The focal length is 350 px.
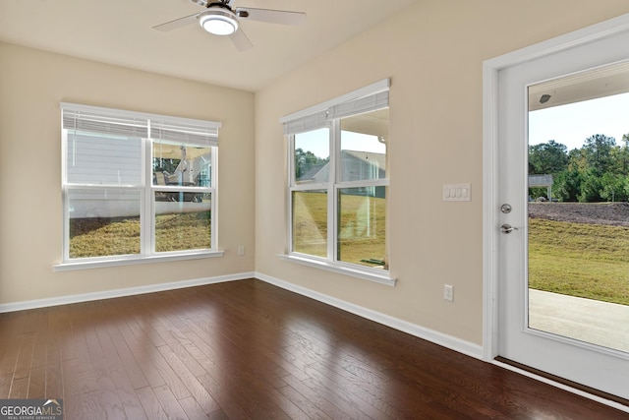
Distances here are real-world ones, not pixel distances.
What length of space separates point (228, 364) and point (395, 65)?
8.78 feet

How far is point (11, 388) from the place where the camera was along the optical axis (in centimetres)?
200

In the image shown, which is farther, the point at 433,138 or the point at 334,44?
the point at 334,44

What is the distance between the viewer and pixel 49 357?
241 centimetres

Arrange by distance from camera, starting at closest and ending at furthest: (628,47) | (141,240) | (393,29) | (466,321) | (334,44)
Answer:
(628,47)
(466,321)
(393,29)
(334,44)
(141,240)

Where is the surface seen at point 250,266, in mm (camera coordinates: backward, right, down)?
(-5004, -931, 810)

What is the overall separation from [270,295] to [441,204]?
2.30 meters

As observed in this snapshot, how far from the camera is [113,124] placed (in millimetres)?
3941

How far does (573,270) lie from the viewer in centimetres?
205

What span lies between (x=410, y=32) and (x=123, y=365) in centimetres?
326

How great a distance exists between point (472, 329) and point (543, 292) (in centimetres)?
53

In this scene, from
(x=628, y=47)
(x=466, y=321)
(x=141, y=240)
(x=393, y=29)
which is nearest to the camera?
(x=628, y=47)

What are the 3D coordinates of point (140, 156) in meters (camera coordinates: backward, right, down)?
(-4.18, -2.11, -0.64)

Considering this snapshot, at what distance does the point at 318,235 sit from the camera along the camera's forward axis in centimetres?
401

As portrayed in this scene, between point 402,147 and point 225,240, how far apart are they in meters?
2.86

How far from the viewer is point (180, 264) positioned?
443cm

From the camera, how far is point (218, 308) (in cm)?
356

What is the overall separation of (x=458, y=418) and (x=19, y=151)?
4.37 m

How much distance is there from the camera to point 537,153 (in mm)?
2180

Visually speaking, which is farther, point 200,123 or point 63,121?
point 200,123

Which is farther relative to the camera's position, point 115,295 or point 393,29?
point 115,295

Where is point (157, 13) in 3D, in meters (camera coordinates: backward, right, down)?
(-2.86, -1.29, -1.62)

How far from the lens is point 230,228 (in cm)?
481
